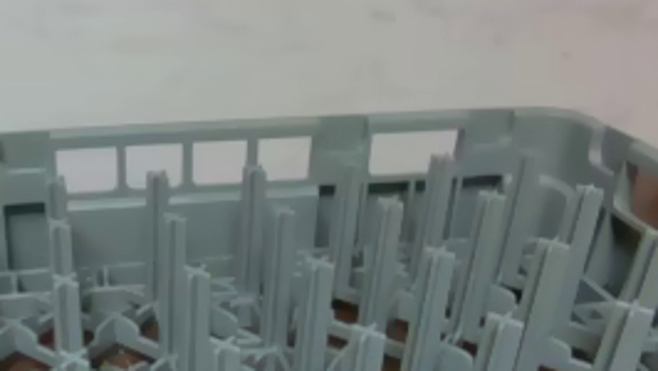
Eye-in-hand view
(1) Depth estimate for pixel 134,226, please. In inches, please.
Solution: The range from the camera to pixel 134,226 is 17.4 inches.
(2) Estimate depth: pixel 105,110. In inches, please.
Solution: The estimated depth of pixel 105,110 from the camera is 22.4 inches.
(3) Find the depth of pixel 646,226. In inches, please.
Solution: Pixel 646,226 has a depth from the camera of 18.1 inches.
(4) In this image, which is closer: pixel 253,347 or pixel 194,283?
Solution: Between pixel 253,347 and pixel 194,283, the lens is nearest to pixel 194,283.
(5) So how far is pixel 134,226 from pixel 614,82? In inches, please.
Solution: The segment joining pixel 134,226 and pixel 614,82 has a length of 16.6 inches.
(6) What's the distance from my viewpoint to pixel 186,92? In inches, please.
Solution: The distance between the lens and pixel 186,92 is 23.0 inches.
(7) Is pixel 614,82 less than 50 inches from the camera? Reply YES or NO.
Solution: YES
